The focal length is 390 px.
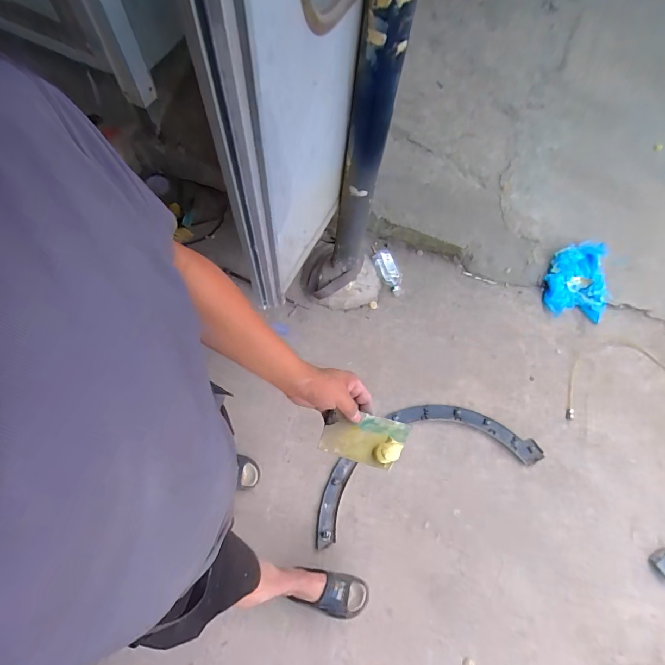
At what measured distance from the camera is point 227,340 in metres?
0.538

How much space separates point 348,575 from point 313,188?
120.4 cm

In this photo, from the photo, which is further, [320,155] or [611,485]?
[611,485]

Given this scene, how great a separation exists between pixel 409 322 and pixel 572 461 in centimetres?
82.3

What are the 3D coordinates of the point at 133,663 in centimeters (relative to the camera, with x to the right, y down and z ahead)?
(-61.2, 101.9, 119.1)

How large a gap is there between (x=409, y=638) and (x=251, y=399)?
0.964 m

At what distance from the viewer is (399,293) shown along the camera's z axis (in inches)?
68.58

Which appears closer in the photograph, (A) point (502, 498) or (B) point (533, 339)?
(A) point (502, 498)

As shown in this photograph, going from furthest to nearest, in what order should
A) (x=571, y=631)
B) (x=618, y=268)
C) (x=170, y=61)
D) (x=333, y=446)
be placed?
(x=618, y=268) > (x=170, y=61) > (x=571, y=631) > (x=333, y=446)

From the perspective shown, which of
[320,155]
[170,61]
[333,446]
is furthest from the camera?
[170,61]

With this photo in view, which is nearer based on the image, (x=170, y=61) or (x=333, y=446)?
(x=333, y=446)

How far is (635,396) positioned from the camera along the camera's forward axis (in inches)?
62.58

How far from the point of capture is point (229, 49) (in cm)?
52.3

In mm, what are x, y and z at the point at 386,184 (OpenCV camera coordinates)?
(223, -608, 1593)

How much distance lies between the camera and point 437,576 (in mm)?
1315

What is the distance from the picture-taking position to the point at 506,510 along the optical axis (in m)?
1.413

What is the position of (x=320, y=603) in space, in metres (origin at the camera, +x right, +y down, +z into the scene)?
(-0.035, 0.806, 1.150)

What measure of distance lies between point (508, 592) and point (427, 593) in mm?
275

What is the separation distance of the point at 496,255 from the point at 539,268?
0.662 ft

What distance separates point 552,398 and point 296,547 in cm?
116.3

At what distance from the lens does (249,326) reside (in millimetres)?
538

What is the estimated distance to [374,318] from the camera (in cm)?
171.9

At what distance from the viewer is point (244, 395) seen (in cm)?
155.6
